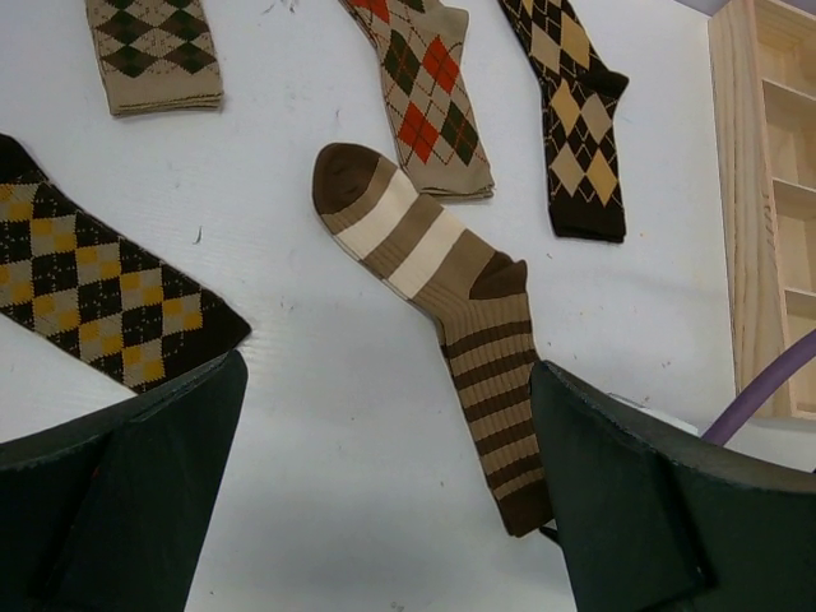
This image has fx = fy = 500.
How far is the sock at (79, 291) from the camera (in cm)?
29.4
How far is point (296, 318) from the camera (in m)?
0.349
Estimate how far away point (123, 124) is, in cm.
33.9
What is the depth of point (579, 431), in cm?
10.8
